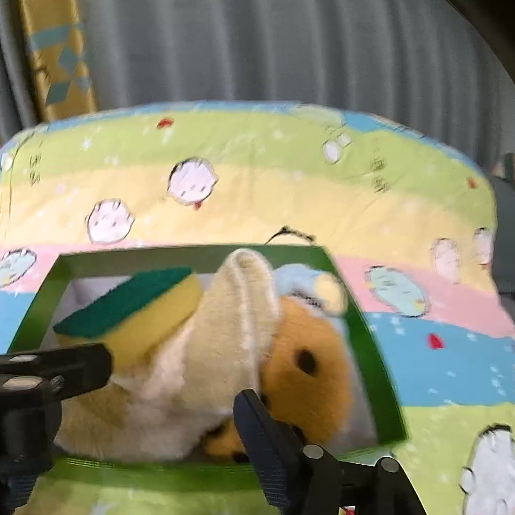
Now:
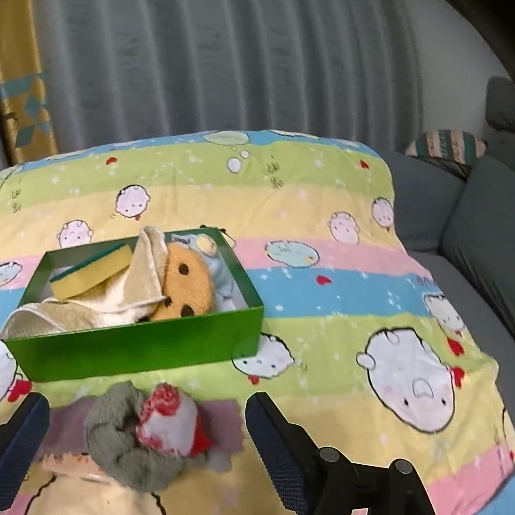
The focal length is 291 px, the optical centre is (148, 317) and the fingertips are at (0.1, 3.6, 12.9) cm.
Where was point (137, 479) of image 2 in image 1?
out of view
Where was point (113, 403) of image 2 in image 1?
out of view
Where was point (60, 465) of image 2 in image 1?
out of view
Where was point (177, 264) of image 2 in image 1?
[295, 347]
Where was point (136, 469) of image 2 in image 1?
out of view
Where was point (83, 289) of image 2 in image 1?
[119, 360]
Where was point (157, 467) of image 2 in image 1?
out of view
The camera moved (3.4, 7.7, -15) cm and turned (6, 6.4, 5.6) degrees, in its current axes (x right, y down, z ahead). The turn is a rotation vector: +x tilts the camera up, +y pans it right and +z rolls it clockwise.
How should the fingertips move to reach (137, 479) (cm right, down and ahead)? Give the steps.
Match in image 1: out of view, so can't triangulate
Estimated depth: about 19.0 cm
Right of the camera: about -0.8 cm
Down from the camera: about 11.9 cm
From the fingertips = (right, down, depth) - fingertips = (-0.8, 11.9, 19.0) - (0.1, 3.6, 12.9) = (-0.9, 8.3, 6.1) cm
Would the fingertips close on that exact spot? no
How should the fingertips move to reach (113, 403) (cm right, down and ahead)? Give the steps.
Match in image 1: out of view, so can't triangulate
Estimated depth: about 22.6 cm
Right of the camera: about -2.8 cm
Down from the camera: about 7.0 cm
From the fingertips = (right, down, depth) - fingertips = (-2.8, 7.0, 22.6) - (0.1, 3.6, 12.9) = (-2.9, 3.4, 9.7) cm
Would the fingertips close on that exact spot? no
